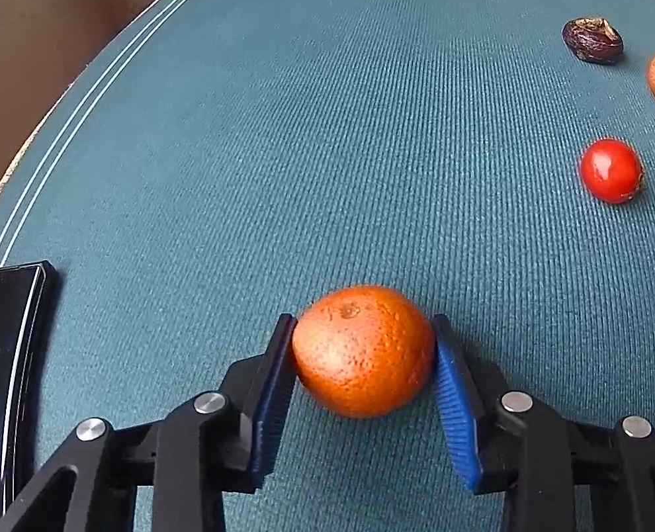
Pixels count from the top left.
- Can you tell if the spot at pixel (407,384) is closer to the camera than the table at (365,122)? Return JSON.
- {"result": true}
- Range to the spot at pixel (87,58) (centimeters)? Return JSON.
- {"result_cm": 47.7}
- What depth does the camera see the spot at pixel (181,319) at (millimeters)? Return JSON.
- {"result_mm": 147}
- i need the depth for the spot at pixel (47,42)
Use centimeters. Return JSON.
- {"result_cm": 39.6}
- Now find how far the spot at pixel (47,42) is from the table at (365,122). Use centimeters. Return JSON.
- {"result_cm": 51.1}
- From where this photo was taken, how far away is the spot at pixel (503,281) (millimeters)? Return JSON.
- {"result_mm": 134}
